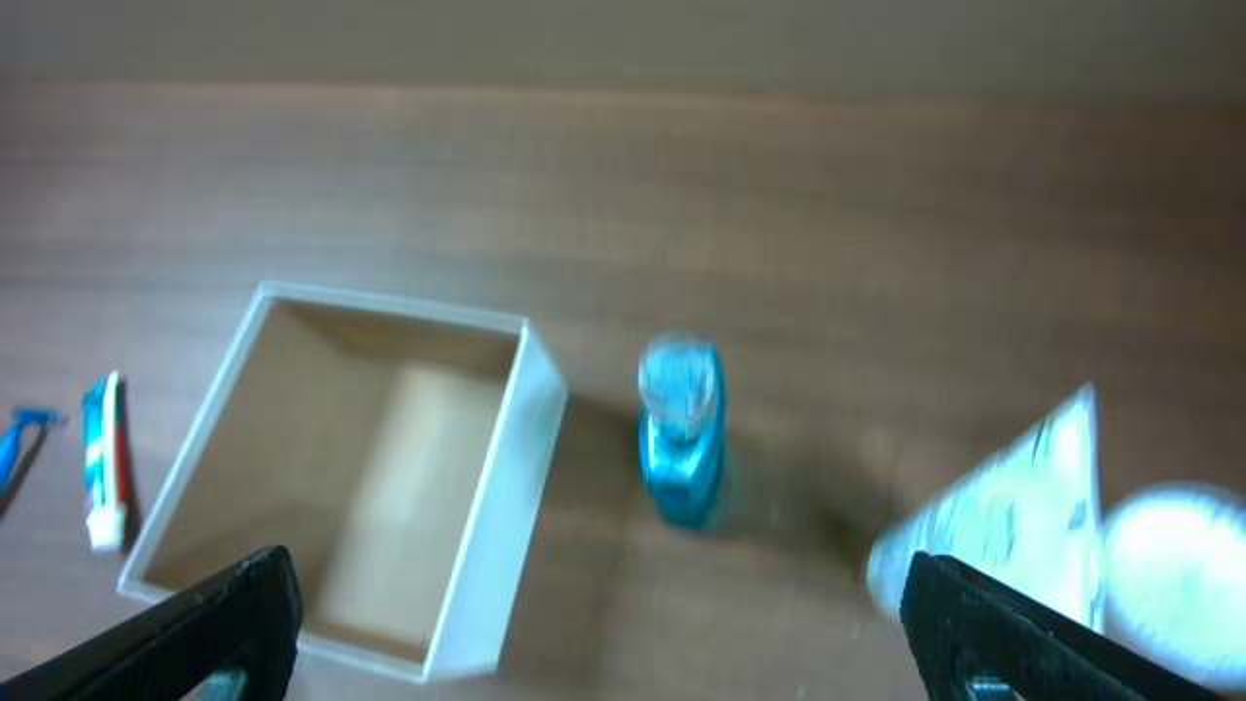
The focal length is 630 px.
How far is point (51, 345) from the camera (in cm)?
53.9
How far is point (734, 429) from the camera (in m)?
0.42
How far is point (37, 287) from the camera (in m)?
0.57
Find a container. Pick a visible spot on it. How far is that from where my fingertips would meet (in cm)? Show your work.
Where the fingertips would meet: pixel (615, 580), depth ~ 9.5 cm
Container: pixel (365, 454), depth ~ 45.1 cm
Ahead = object depth - fingertip depth = 45.1 - 9.5 = 35.6 cm
Right of the fingertips ~ -18.0 cm
Down from the fingertips ~ 4.1 cm
Total distance = sqrt(ahead**2 + right**2 + down**2) = sqrt(35.6**2 + (-18.0)**2 + 4.1**2) = 40.1 cm
